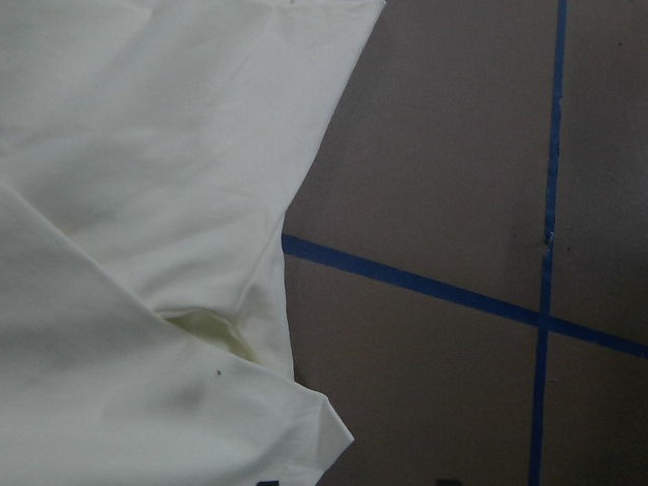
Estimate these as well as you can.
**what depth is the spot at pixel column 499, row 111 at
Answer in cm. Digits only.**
35

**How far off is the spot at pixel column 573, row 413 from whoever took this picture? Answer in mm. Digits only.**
337

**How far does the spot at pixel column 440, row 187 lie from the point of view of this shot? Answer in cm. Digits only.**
32

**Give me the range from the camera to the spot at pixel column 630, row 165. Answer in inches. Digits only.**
17

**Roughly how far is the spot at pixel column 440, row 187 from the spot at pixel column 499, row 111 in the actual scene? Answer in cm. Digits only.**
9

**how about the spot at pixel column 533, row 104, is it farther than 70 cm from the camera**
no

